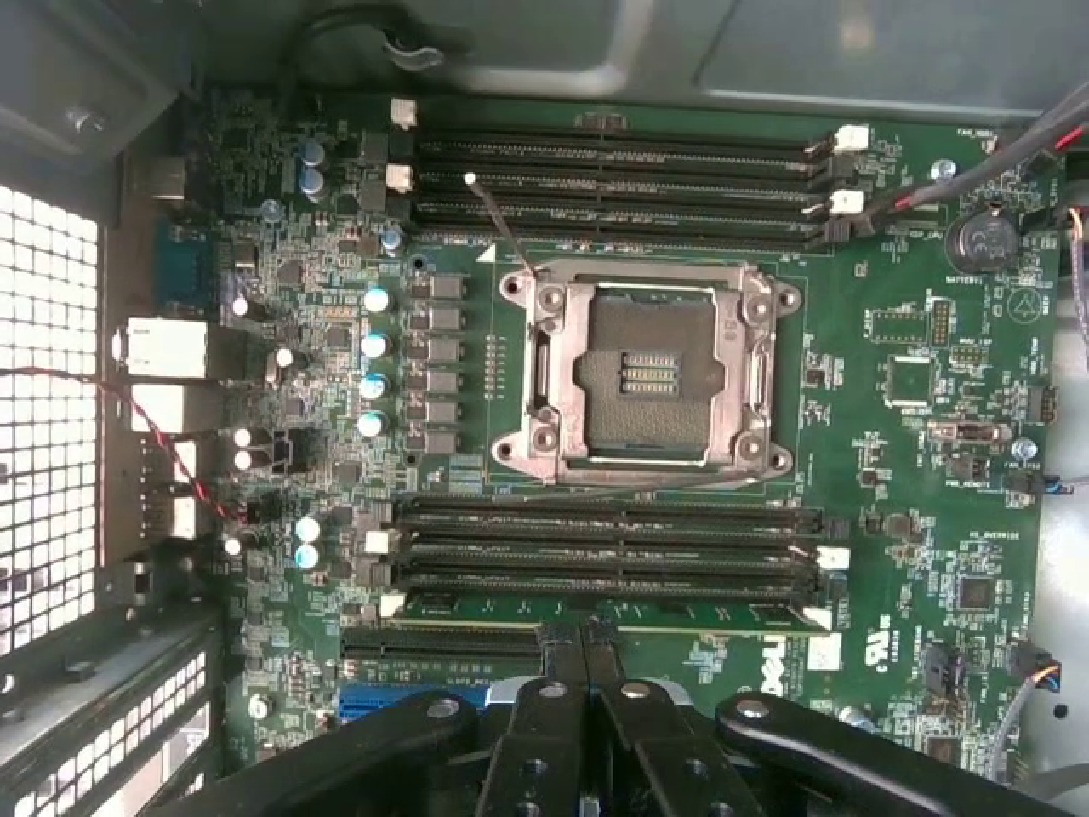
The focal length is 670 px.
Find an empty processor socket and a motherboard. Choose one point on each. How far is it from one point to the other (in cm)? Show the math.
Empty processor socket: at (644, 371), depth ≈ 22.8 cm
Motherboard: at (919, 443), depth ≈ 23.4 cm
Gap across the image ≈ 10.1 cm
Depth gap = 23.4 − 22.8 = 0.6 cm
Total distance = √(gap across the image² + depth gap²) = √(10.1² + 0.6²) = 10.1 cm
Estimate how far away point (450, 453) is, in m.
0.224
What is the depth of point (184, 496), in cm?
21.5
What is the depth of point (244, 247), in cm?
22.6
